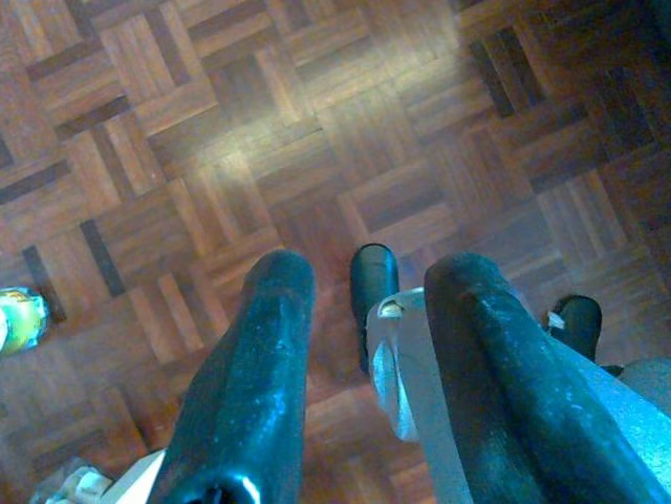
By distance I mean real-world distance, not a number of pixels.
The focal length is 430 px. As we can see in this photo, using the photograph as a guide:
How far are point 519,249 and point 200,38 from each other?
0.595 meters

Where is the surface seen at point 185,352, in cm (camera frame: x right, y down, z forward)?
(-23.6, 16.4, 67.1)

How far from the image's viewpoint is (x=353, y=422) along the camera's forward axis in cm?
66.5

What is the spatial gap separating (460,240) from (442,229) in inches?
1.29

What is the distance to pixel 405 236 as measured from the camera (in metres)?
0.657

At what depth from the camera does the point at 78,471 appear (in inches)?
25.98

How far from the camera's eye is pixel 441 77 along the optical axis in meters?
0.652

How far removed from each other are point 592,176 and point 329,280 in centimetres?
44.0

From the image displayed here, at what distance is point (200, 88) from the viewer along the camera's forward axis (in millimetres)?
662

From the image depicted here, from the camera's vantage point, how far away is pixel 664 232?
64.6 centimetres

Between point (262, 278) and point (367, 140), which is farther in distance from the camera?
point (367, 140)

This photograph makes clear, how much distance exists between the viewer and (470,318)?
0.246ft

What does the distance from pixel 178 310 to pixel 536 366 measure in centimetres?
67.3

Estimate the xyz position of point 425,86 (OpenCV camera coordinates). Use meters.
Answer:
(0.141, -0.251, 0.653)

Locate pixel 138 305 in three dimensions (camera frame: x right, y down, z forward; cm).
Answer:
(-30.9, 8.9, 67.2)

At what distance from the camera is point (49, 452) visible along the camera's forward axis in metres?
0.675

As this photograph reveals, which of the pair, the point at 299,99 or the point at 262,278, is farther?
the point at 299,99

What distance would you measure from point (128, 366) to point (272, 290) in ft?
2.280

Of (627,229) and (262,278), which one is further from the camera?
(627,229)

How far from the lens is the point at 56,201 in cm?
67.4

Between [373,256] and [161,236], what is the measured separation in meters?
0.334
